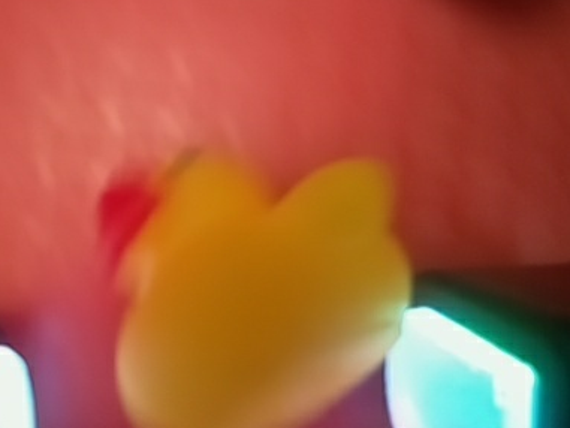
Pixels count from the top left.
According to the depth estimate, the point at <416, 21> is 7.4 cm from the camera.
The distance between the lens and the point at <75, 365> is 6.4 cm.
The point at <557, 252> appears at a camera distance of 7.8 cm.
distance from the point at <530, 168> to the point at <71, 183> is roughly 6.7 cm
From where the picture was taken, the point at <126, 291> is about 6.5 cm away.
